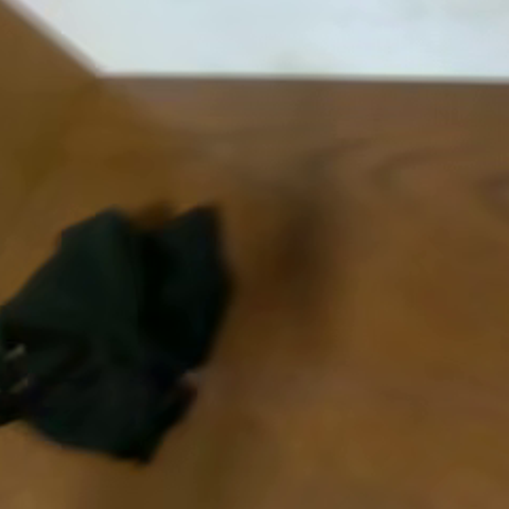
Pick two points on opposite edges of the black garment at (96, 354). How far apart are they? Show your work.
Actual size ≈ 23.4 cm
Endpoints: (65, 444), (141, 227)
Size in pixels = √((141 - 65)² + (444 - 227)²) = 230 px
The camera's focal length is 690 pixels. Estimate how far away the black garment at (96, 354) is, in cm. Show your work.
Depth = focal length · actual size / size in pixels = 690 · 23.4 / 230 = 70.2 cm
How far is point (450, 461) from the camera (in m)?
0.473
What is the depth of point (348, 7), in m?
0.595
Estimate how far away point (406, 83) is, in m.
0.658
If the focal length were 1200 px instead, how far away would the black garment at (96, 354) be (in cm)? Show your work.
Depth = focal length · actual size / size in pixels = 1200 · 23.4 / 230 = 122.1 cm
